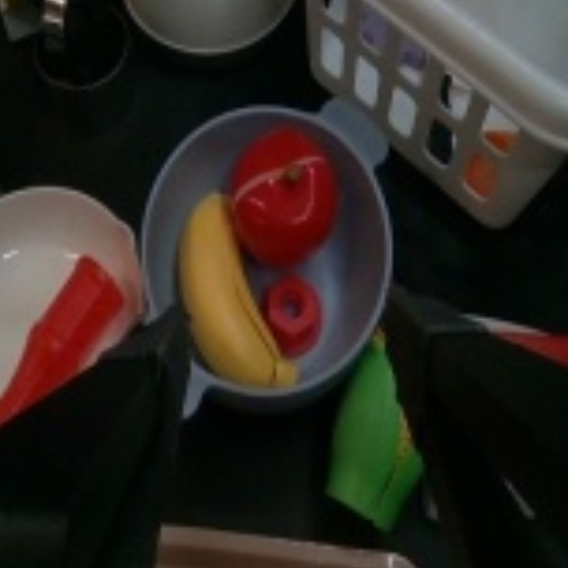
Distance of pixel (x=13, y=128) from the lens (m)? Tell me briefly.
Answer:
The range from the camera to pixel (x=13, y=128) is 0.372 meters.
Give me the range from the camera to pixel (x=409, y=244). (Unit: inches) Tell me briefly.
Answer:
The depth of pixel (x=409, y=244) is 13.7 inches.
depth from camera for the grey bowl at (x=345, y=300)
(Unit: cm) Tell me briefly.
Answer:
The grey bowl at (x=345, y=300) is at a depth of 30.5 centimeters.
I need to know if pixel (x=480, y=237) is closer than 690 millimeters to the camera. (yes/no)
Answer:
yes
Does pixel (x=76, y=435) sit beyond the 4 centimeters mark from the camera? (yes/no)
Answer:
yes
